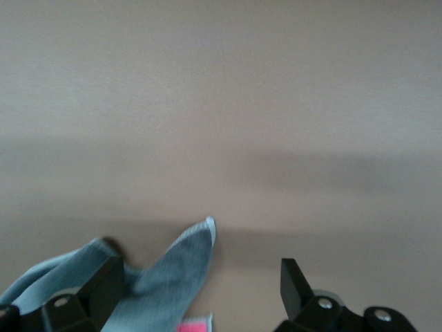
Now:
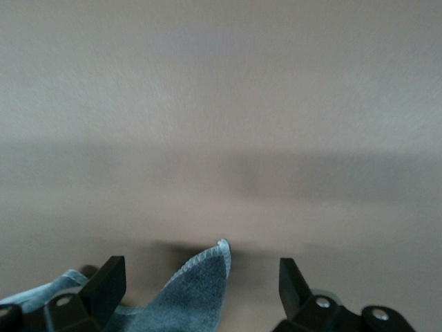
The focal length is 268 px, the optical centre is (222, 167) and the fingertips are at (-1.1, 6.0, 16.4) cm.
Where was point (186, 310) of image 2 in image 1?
[181, 268]
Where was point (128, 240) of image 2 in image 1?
[136, 217]
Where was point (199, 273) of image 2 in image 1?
[192, 241]
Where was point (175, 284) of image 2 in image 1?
[173, 250]
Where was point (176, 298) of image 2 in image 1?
[174, 260]
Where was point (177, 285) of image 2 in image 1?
[175, 250]
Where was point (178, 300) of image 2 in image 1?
[175, 261]
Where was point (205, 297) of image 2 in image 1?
[195, 259]
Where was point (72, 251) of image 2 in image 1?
[95, 225]
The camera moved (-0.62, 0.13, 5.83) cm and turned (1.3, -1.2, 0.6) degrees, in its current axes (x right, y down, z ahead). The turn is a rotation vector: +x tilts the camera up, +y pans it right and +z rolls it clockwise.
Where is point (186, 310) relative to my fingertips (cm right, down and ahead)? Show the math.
In image 1: (181, 268)
Lens distortion: small
With the camera's turn undone = (181, 268) rotated by (-1.3, 1.2, -0.6) degrees = (187, 275)
Parallax in y = 275 - 310 = -35 px
Pixels from centre = 275 - 167 = 108 px
Depth = (focal length × move down - pixels from centre × move ahead) / parallax = (268 × 0.13 - 108 × 5.83) / (-35) = (34.84 - 629.64) / (-35) = -594.8 / (-35) = 17.0 cm
Right of the camera = (x - centre x) × depth / focal length = (186 - 222) × 17.0 / 268 = -2.3 cm
Down from the camera = (y - centre y) × depth / focal length = (310 - 167) × 17.0 / 268 = 9.1 cm
From the fingertips = (right, down, depth) - fingertips = (-2.3, 9.1, 17.0) - (-1.1, 6.0, 16.4) = (-1.2, 3.1, 0.6) cm
If I closed now, would that point be between the fingertips? no
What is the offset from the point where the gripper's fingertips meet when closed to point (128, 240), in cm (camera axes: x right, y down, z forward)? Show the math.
In image 1: (136, 217)
Lens distortion: small
With the camera's turn undone = (136, 217) rotated by (-1.3, 1.2, -0.6) degrees = (142, 224)
Parallax in y = 224 - 240 = -16 px
Pixels from centre = 224 - 167 = 57 px
Depth = (focal length × move down - pixels from centre × move ahead) / parallax = (268 × 0.13 - 57 × 5.83) / (-16) = (34.84 - 332.31) / (-16) = -297.47 / (-16) = 18.6 cm
Right of the camera = (x - centre x) × depth / focal length = (128 - 222) × 18.6 / 268 = -6.5 cm
Down from the camera = (y - centre y) × depth / focal length = (240 - 167) × 18.6 / 268 = 5.1 cm
From the fingertips = (right, down, depth) - fingertips = (-6.5, 5.1, 18.6) - (-1.1, 6.0, 16.4) = (-5.4, -0.9, 2.2) cm
If I closed now, would that point be between the fingertips? no
